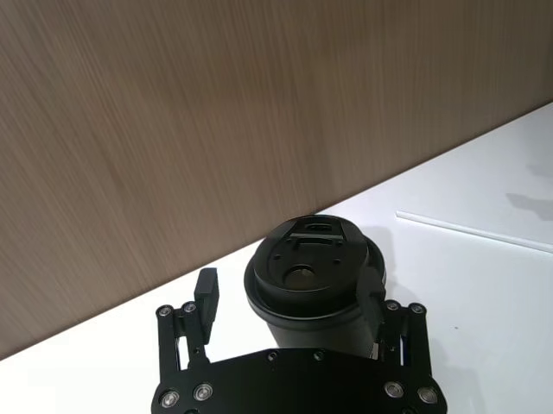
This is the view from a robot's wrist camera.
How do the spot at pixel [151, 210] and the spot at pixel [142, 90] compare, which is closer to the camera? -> spot at pixel [142, 90]
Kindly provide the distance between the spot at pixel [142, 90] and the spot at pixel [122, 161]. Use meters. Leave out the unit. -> 0.070
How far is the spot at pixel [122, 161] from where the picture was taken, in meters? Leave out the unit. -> 0.324
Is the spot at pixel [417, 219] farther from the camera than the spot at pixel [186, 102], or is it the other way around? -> spot at pixel [417, 219]
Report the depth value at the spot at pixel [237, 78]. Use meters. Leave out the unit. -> 0.343
